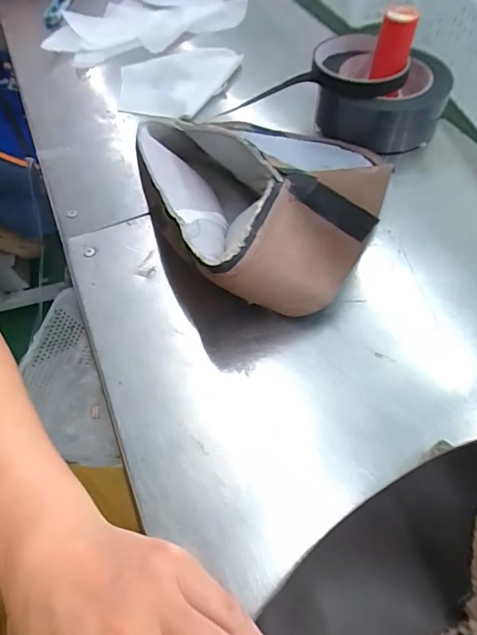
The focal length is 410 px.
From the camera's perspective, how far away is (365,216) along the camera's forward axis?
10.84 inches

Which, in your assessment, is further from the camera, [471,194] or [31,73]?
[31,73]

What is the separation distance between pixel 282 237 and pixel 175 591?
200mm

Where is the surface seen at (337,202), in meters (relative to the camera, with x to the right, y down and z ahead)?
(0.068, -0.079, 0.281)

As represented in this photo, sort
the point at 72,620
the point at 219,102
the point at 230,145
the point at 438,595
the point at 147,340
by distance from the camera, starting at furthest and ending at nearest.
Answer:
the point at 219,102 → the point at 147,340 → the point at 230,145 → the point at 438,595 → the point at 72,620

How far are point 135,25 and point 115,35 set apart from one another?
0.149 ft

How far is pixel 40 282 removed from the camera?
1.183 meters

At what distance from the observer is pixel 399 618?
7.23 inches

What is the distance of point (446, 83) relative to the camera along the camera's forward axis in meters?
0.382

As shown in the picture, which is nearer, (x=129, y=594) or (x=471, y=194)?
(x=129, y=594)

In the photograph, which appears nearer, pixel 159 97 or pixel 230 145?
pixel 230 145

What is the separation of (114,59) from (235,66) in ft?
0.568

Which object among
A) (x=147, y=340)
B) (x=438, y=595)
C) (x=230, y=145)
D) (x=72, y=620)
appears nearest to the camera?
(x=72, y=620)

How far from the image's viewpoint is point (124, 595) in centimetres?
16.8

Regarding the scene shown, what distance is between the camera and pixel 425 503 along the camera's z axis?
20.0 centimetres

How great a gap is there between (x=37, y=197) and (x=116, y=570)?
0.846 metres

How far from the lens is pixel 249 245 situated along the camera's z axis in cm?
24.2

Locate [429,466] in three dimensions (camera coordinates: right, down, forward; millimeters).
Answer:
(94, 73, 201)

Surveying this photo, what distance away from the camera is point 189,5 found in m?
0.591

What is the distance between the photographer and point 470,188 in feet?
1.361

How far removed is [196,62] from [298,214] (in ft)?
1.005

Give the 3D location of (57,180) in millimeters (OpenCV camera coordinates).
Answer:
(-177, -134, 401)

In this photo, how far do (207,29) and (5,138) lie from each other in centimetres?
45.7
